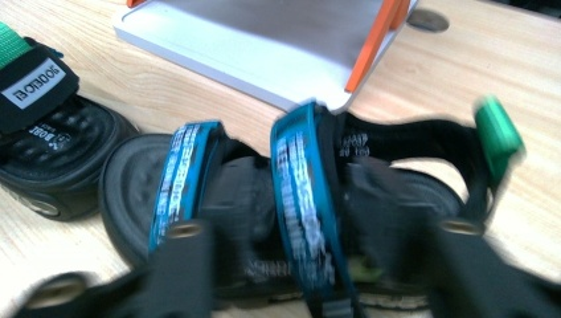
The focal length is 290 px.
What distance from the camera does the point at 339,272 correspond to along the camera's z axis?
0.07 metres

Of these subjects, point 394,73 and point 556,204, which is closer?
point 556,204

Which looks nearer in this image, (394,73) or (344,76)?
(344,76)

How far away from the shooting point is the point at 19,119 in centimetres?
12.5

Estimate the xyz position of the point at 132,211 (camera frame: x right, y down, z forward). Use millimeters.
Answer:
(-68, 24, 132)

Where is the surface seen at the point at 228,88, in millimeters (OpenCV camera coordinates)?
(-43, -58, 238)

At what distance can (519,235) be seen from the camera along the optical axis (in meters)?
0.17

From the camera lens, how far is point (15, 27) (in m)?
0.28

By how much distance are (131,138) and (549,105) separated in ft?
1.05

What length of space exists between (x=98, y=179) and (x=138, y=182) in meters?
0.04

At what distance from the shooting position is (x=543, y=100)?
243 millimetres

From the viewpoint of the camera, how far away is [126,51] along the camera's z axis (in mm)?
263

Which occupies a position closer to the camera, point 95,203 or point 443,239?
point 443,239

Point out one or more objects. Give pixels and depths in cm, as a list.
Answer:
- white two-level stand [265, 45]: 25.8 cm

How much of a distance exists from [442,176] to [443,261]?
0.509 feet

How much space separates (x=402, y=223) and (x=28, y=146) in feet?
0.62

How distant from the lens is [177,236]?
0.06 m

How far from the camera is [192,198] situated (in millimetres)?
92
